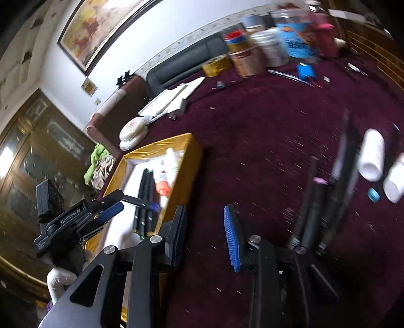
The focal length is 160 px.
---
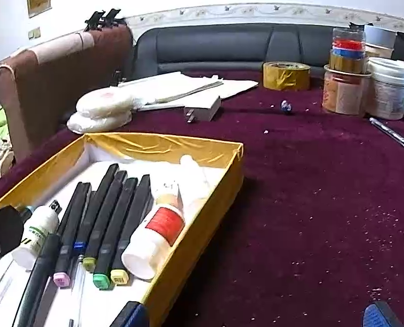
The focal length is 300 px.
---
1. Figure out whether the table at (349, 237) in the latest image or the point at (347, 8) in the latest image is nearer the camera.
table at (349, 237) in the latest image
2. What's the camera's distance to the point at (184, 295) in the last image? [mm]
199
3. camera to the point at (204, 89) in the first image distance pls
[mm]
447
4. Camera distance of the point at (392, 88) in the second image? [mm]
437
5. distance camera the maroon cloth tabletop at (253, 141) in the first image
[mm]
230
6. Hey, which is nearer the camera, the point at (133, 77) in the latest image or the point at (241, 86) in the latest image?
point at (241, 86) in the latest image
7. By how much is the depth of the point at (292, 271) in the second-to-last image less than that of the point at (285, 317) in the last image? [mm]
117
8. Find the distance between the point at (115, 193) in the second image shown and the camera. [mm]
301
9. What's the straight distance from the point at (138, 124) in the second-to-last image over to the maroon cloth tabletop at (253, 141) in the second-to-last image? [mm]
390
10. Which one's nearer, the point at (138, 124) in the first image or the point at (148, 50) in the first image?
point at (138, 124) in the first image
